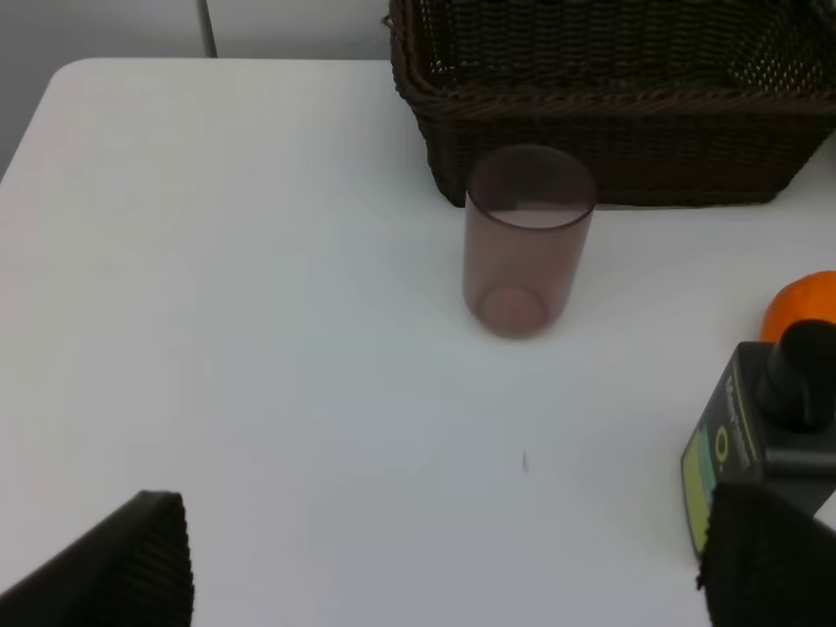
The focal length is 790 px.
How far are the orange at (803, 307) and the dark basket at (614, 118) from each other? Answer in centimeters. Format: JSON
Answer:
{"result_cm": 15.0}
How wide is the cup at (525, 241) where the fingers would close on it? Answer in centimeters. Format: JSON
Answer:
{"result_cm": 6.2}
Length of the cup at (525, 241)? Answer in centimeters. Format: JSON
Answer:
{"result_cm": 11.0}
